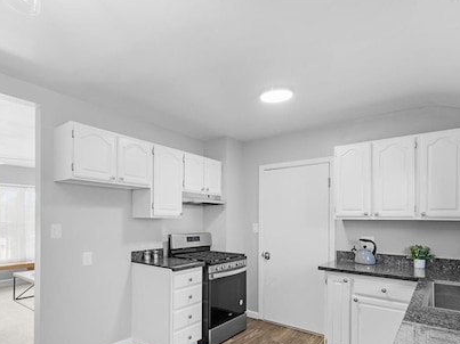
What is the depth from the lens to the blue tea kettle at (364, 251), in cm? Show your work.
Edge pixels: (364, 237), (364, 264)
Actual span across the view ~ 27.3 cm
Span in the image = 264 - 237 = 27 px
Focal length ~ 300 px
Distance = focal length * actual span / span in the image = 300 * 27.3 / 27 = 303.3 cm
